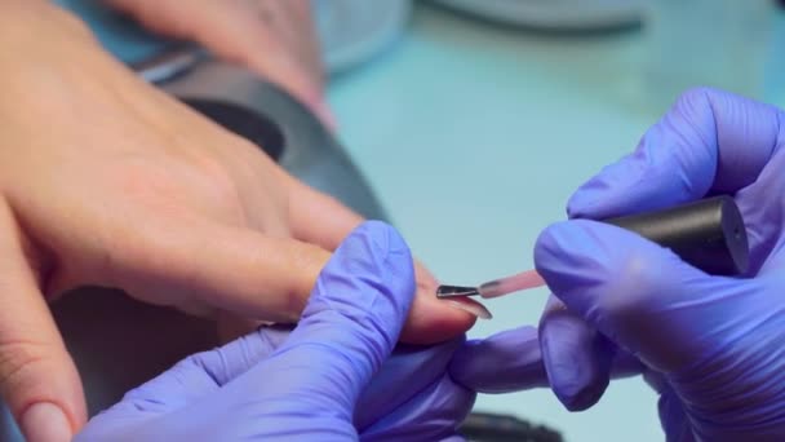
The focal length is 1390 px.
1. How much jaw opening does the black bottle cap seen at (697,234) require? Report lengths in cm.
about 1.4 centimetres
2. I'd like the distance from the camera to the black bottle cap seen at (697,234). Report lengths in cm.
about 29.5 centimetres
